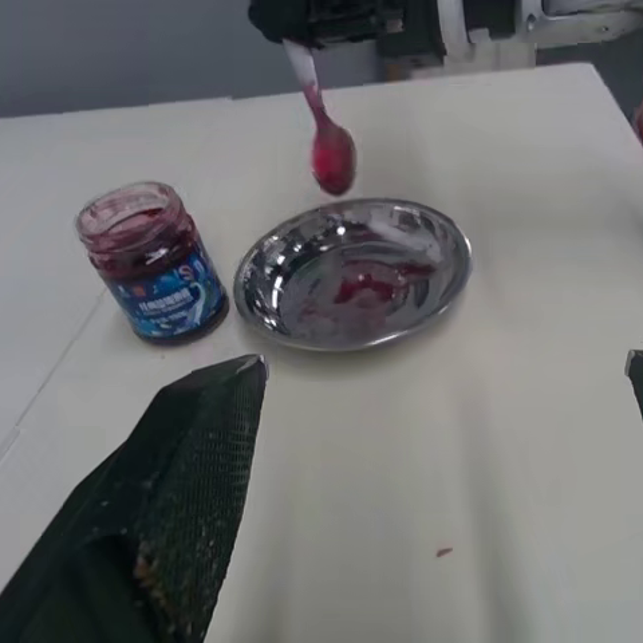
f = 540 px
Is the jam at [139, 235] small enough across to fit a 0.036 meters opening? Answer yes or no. No
